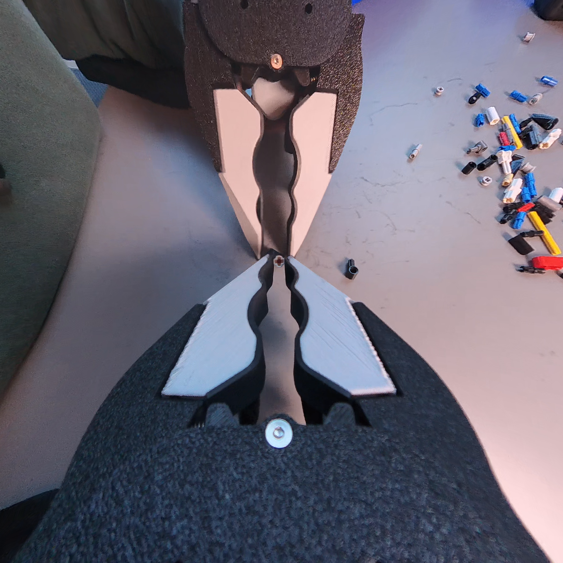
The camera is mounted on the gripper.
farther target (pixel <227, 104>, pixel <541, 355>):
Pixel <541, 355>.
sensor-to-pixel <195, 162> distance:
0.216 m.
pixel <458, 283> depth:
0.181 m.
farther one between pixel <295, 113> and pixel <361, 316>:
Pixel <295, 113>.
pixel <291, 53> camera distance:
0.119 m.
